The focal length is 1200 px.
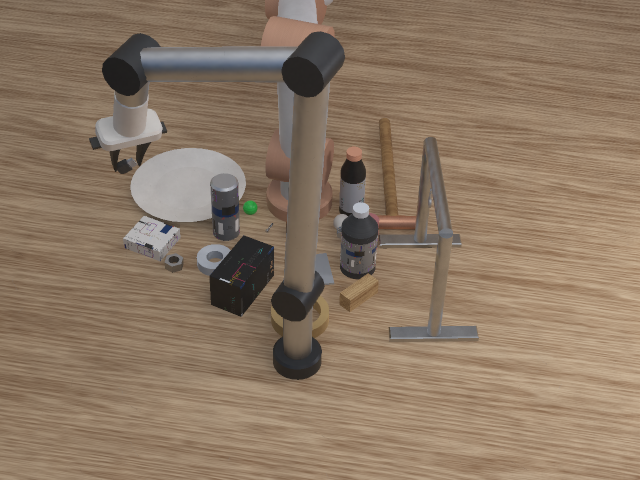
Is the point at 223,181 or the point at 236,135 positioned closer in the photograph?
the point at 223,181

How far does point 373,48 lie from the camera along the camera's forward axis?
2843 mm

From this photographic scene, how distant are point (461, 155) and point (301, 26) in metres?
0.583

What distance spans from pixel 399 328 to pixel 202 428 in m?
0.406

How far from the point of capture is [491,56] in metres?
2.829

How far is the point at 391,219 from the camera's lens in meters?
2.359

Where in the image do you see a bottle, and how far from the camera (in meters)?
[358, 243], 2.208 meters

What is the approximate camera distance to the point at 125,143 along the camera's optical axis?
6.177 ft

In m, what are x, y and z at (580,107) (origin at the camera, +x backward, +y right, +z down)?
(-2.687, 0.583, -0.296)

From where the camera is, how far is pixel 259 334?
2162 millimetres

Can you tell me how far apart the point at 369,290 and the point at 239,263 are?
9.66 inches

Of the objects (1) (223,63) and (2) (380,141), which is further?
(2) (380,141)

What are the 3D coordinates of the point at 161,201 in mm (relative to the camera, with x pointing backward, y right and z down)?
(-2417, -319, -77)

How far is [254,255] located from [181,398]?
1.013ft

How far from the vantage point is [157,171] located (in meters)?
2.479

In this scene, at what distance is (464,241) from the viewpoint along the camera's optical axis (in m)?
2.355

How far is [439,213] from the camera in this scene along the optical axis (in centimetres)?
201.9
